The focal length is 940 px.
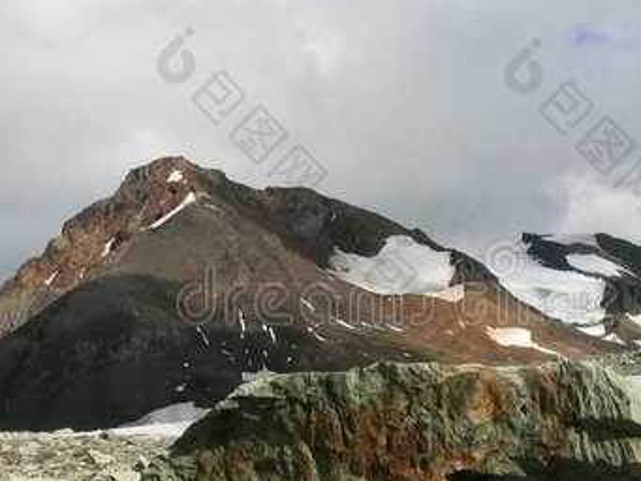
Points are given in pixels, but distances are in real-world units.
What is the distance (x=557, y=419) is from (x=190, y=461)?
5334 millimetres

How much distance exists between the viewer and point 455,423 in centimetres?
1212

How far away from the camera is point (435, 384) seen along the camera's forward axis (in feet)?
40.5

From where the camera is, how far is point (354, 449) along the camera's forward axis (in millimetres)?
12499

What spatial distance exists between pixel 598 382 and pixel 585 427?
60 cm

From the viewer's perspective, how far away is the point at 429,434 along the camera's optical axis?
40.0 feet

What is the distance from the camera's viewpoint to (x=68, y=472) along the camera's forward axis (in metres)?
20.4

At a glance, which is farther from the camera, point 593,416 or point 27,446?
point 27,446

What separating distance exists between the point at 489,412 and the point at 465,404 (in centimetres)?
33

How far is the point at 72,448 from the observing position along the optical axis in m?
24.1

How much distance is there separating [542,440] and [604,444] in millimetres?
786

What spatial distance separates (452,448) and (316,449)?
1903 mm

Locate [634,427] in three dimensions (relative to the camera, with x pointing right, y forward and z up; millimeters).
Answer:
(3963, 11468, -2366)

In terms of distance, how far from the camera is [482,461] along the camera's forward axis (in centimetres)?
1196

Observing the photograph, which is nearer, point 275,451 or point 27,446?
point 275,451

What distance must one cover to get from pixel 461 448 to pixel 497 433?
0.51 meters

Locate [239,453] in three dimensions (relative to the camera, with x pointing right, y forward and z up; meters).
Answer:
(-1.14, 13.31, -3.03)

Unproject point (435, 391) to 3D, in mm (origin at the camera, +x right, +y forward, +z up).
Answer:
(1522, 12309, -2015)

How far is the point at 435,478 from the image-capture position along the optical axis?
1207 centimetres

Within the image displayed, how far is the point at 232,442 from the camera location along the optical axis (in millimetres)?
13441
